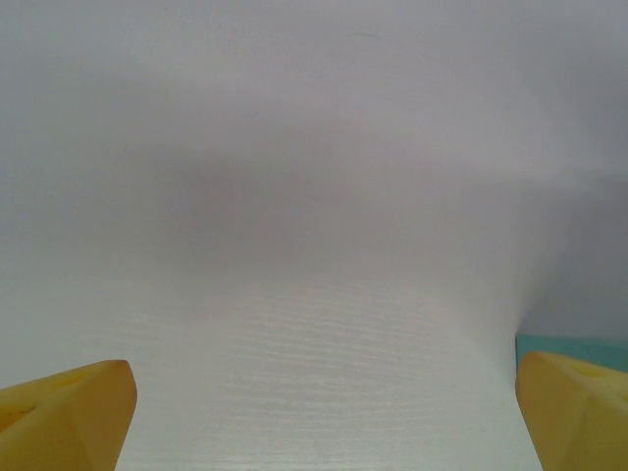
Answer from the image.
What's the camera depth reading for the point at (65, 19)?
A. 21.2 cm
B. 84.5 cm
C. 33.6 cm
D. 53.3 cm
A
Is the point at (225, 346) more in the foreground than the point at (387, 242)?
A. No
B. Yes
B
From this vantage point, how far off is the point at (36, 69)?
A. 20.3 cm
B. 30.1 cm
A
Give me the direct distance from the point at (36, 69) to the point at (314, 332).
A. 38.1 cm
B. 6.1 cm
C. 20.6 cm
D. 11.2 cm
C
